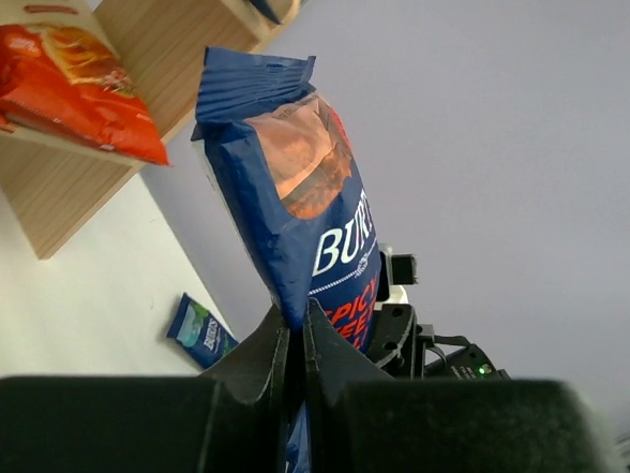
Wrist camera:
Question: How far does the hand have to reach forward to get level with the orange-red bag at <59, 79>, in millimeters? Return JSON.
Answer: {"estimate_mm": 273}

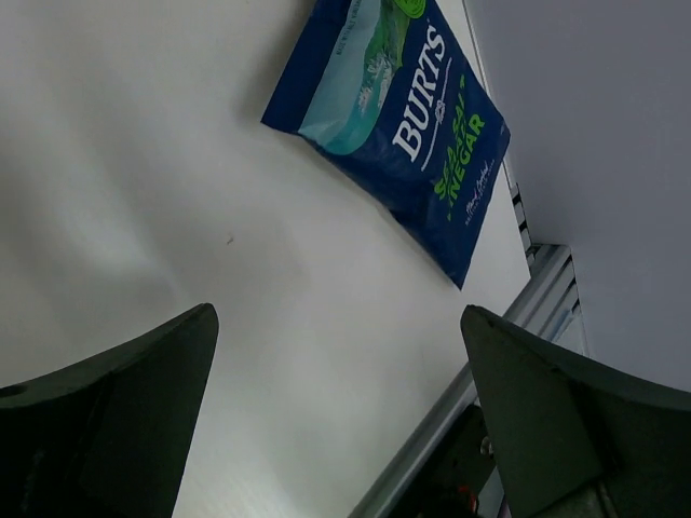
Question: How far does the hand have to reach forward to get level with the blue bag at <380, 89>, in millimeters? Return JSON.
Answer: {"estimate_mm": 112}

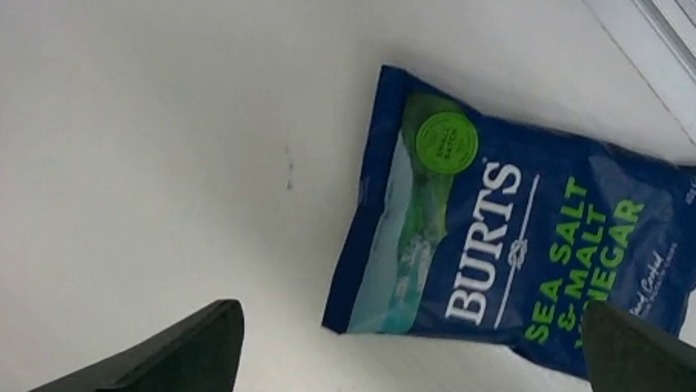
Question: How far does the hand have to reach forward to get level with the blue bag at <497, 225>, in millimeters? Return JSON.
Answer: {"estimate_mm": 112}

